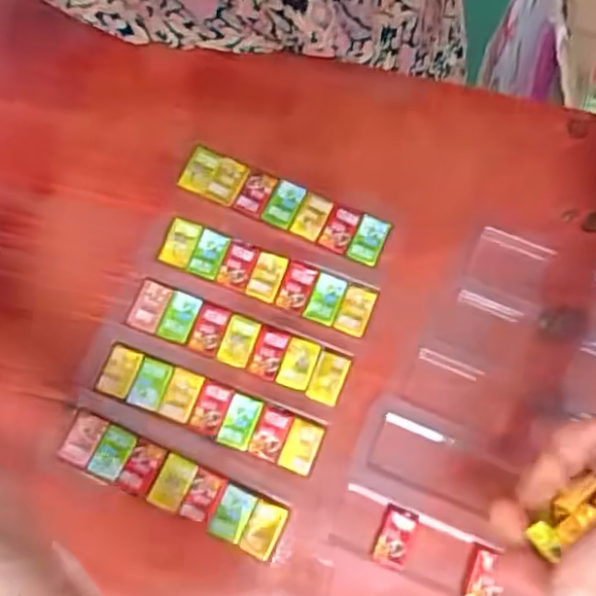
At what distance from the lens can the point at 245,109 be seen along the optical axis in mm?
383

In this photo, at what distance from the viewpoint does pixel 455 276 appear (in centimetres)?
35.0

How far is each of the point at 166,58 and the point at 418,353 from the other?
0.23 meters

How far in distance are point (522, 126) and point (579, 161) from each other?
3.8 cm

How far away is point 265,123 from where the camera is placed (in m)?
0.38

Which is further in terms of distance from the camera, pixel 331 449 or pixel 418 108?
pixel 418 108

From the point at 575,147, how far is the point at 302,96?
16.0 cm

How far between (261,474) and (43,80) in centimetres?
26.7

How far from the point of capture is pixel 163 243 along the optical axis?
0.35 m

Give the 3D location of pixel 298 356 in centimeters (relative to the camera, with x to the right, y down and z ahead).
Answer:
(0.1, 3.1, 33.8)

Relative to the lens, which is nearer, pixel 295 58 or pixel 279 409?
pixel 279 409

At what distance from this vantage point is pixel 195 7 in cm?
35.6

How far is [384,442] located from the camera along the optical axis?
330 millimetres

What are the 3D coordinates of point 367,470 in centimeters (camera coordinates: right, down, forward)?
(3.5, 8.7, 32.8)

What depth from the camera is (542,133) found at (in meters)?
0.38

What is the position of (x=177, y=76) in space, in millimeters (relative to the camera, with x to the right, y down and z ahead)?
(-73, -134, 389)

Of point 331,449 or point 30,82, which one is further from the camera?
point 30,82

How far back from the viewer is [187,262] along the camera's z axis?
0.35 m

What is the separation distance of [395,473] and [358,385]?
0.158ft

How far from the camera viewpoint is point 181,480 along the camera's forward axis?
1.067ft
